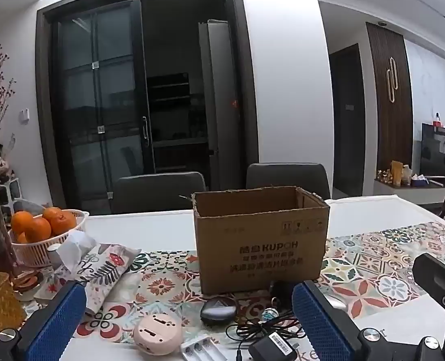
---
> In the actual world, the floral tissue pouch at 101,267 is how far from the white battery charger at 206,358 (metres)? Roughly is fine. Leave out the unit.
0.26
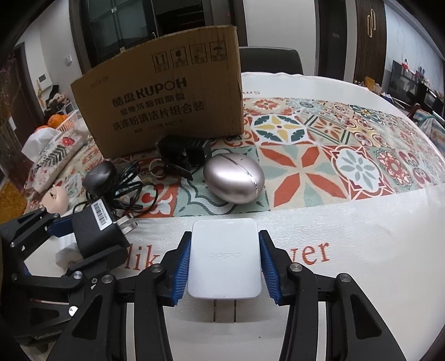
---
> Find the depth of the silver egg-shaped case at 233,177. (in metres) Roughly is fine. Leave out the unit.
0.15
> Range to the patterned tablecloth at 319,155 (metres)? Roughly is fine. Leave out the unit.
0.19
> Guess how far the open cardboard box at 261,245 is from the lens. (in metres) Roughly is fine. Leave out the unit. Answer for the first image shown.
0.39
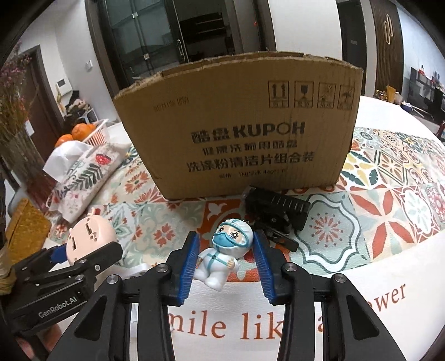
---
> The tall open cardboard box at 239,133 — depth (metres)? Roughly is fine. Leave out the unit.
0.14
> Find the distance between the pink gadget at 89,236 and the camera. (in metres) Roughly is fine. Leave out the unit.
0.12
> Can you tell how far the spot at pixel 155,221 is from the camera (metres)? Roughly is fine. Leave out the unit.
0.20
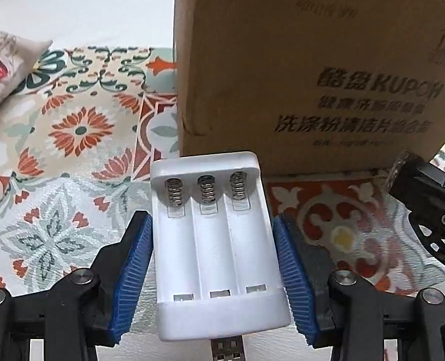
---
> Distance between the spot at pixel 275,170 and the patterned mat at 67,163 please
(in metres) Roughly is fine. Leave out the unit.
0.15
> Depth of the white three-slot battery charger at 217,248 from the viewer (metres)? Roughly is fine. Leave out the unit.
0.12
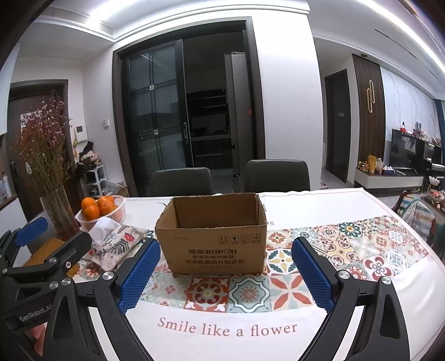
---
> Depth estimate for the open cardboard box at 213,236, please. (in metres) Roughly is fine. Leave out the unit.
0.32
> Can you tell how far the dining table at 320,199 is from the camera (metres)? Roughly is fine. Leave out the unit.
0.68
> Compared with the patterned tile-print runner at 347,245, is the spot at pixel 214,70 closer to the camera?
Nope.
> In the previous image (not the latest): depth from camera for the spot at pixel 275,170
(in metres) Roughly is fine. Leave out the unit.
0.21
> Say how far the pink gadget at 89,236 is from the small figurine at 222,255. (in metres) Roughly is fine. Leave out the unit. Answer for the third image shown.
0.13
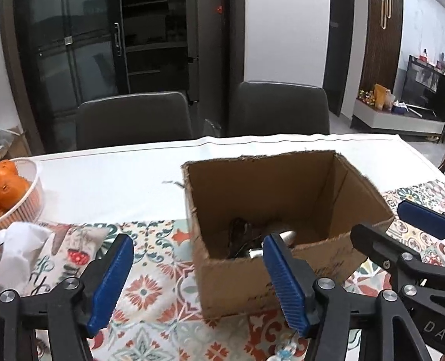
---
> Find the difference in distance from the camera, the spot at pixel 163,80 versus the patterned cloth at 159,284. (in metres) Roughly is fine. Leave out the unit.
2.67
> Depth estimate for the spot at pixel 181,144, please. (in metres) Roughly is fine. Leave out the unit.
0.63
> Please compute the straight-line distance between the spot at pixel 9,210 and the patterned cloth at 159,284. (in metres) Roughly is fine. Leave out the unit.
0.31
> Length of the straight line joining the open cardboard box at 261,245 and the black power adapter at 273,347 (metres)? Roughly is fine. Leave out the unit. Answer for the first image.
0.17
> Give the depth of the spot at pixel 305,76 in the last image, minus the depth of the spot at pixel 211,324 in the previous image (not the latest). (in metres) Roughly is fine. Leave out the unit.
1.16
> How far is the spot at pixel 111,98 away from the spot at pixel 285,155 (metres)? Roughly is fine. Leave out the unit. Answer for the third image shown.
1.85
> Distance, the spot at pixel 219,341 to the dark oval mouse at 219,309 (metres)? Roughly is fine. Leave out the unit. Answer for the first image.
0.05
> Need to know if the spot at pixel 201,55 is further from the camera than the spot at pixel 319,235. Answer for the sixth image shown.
Yep.
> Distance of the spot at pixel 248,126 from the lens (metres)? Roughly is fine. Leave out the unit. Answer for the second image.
0.25
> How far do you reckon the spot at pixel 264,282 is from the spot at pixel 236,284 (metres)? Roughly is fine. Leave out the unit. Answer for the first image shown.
0.05
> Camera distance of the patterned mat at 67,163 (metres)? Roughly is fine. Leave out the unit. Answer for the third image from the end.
0.20
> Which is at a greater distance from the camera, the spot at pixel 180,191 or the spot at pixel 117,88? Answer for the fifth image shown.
spot at pixel 117,88
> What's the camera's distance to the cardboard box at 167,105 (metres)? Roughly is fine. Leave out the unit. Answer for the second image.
0.18
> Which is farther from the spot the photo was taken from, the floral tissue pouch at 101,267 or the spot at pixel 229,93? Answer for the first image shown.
spot at pixel 229,93
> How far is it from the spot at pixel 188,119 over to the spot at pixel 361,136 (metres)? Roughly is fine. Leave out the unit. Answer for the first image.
2.32
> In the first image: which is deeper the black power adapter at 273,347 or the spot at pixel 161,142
spot at pixel 161,142
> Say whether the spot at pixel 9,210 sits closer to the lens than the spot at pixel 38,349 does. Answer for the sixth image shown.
Nope.
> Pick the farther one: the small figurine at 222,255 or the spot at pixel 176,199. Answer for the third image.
spot at pixel 176,199
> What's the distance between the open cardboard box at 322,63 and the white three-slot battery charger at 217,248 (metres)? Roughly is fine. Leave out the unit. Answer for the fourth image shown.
0.10
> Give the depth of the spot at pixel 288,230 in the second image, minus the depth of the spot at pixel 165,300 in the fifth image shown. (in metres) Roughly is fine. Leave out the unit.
-0.17
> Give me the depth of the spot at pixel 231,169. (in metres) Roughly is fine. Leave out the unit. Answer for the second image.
0.15
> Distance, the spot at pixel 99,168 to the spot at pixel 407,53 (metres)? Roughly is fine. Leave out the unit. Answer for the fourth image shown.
0.21
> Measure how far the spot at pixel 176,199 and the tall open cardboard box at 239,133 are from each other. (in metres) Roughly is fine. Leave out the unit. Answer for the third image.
0.12
